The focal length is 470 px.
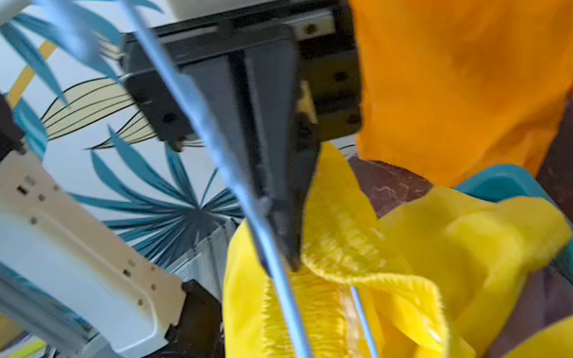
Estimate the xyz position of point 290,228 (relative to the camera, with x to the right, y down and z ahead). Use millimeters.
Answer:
(3, 16, 171)

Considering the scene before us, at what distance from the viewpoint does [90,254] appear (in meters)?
0.415

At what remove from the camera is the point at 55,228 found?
39.9 cm

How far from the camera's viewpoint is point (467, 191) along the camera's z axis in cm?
40.7

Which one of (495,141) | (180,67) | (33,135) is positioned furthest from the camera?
(33,135)

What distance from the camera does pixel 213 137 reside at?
176 mm

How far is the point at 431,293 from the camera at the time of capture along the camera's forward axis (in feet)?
0.624

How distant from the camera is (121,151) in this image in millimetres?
743

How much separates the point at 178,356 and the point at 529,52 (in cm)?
42.1

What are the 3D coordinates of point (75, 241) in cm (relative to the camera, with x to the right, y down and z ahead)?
(-16.0, 4.3, 40.8)

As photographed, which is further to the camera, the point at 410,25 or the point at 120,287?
the point at 410,25

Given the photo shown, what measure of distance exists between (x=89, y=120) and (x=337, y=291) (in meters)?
0.570

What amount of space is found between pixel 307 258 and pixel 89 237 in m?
0.241

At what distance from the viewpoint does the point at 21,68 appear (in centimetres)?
66.3

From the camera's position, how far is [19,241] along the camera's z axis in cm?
39.1

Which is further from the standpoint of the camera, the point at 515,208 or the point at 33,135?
the point at 33,135

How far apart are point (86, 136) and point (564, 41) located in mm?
630

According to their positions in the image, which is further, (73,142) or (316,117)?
(73,142)

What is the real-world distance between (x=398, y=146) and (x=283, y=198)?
1.492ft

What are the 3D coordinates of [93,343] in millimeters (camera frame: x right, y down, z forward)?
(-290, 235, 826)

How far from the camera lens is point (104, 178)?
75.5cm

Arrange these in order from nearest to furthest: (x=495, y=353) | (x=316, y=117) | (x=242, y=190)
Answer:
1. (x=242, y=190)
2. (x=316, y=117)
3. (x=495, y=353)

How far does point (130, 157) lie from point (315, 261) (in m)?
0.569
